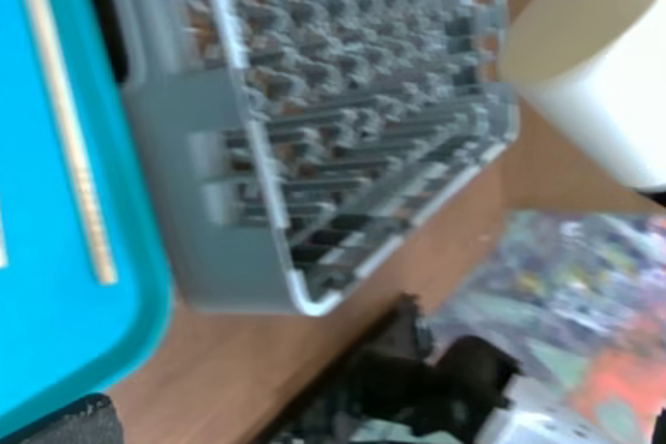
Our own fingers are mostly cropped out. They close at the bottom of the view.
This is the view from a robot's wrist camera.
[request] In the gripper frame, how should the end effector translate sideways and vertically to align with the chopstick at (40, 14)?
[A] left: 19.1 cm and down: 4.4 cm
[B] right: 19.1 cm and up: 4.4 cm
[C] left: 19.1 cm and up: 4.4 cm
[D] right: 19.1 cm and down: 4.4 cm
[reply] [C] left: 19.1 cm and up: 4.4 cm
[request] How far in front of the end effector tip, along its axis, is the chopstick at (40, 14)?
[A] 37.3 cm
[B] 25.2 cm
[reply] [B] 25.2 cm
